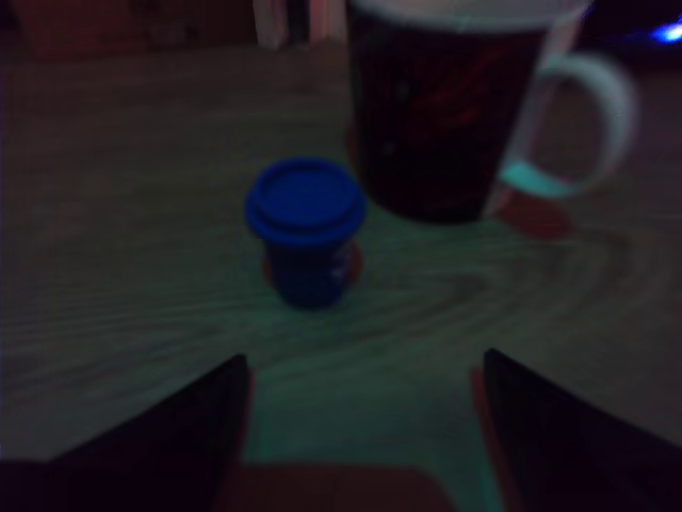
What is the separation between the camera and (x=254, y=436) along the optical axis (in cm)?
13.3

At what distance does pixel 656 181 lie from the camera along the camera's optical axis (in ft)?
0.702

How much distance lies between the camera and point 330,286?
0.156 metres

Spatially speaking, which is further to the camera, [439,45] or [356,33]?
[356,33]

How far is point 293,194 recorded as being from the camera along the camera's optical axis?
14.4 centimetres

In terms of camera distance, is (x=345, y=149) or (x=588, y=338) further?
(x=345, y=149)

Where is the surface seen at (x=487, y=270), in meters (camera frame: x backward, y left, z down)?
(-0.177, -0.053, 0.004)

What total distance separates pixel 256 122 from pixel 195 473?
0.643 ft

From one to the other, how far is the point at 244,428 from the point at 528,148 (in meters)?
0.138

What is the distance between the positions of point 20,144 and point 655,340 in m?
0.287

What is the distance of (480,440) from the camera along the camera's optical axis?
13.2 centimetres

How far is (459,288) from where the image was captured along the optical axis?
0.170 meters

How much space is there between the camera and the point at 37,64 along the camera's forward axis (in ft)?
1.011

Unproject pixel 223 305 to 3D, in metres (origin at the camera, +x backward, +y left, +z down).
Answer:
(-0.166, 0.042, 0.016)

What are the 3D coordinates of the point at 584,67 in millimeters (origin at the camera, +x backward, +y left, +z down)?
(-145, -72, -58)

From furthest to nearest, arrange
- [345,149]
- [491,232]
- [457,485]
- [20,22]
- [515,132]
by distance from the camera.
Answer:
[20,22]
[345,149]
[491,232]
[515,132]
[457,485]

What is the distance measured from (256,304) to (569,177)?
150 mm

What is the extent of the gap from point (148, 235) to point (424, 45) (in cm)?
12.5

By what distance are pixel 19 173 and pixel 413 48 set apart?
0.188 m

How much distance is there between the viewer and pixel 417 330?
0.158 meters

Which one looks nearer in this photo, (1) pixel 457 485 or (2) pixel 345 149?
(1) pixel 457 485

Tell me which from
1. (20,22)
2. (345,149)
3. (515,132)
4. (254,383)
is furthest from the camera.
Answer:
(20,22)

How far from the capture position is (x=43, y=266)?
18.0 cm
